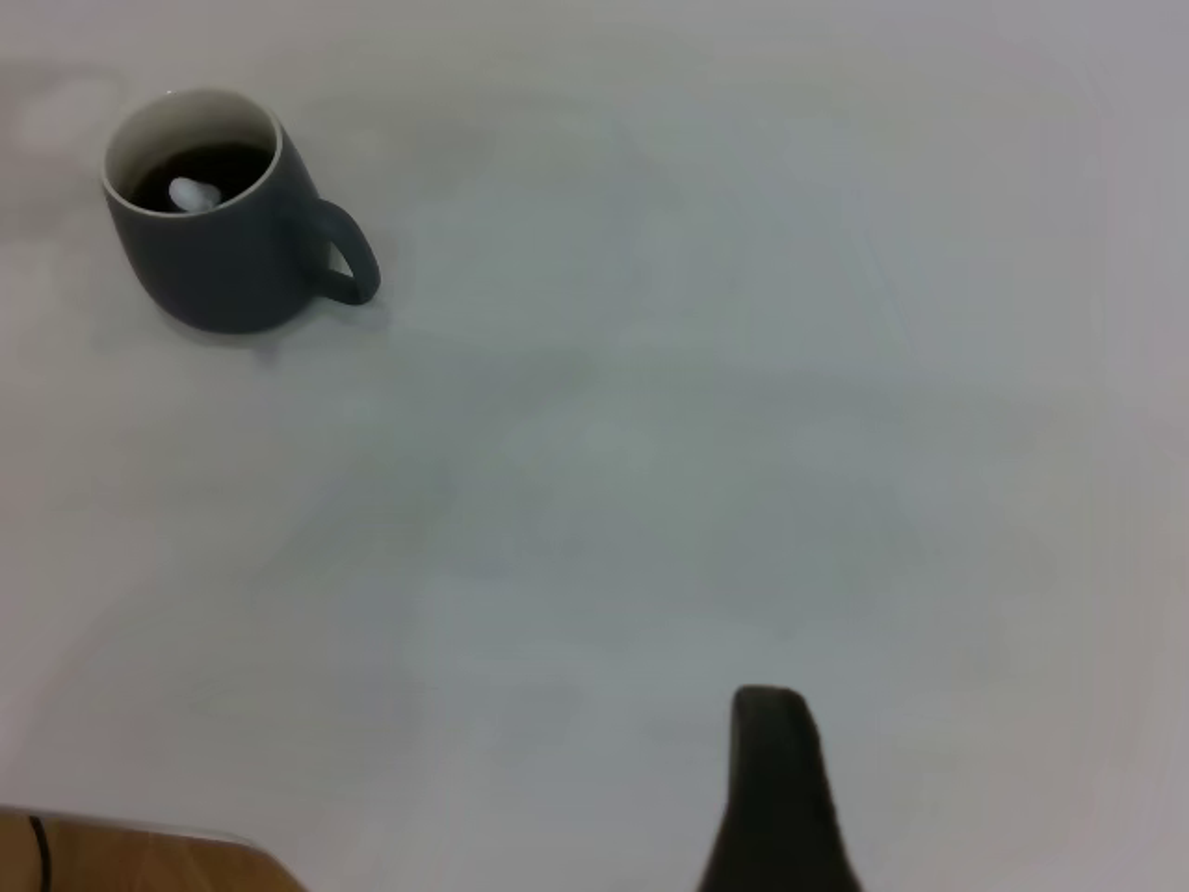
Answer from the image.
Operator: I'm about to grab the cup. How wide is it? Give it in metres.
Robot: 0.096
